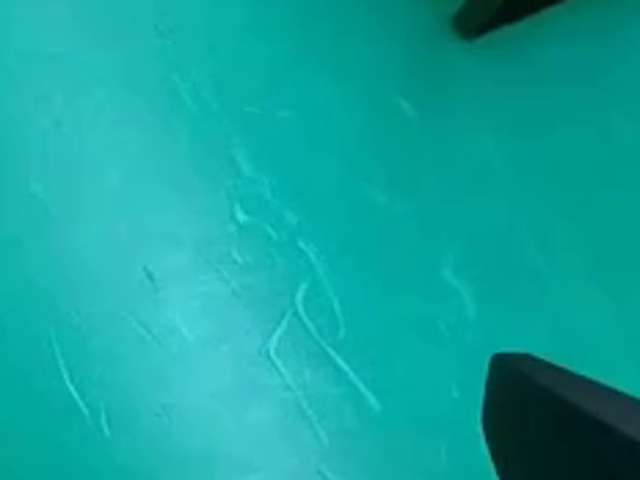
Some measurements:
What's the depth to point (x=371, y=136)? Round it. 0.34 meters
What depth does the camera see point (x=613, y=78) at? Round it. 0.37 meters
distance camera point (x=533, y=103)
Round it. 0.36 meters
How long would a straight line from point (x=249, y=31) to point (x=613, y=164) be? Round it. 0.14 meters
What's the range from the camera to point (x=624, y=166)? Round it. 0.36 meters
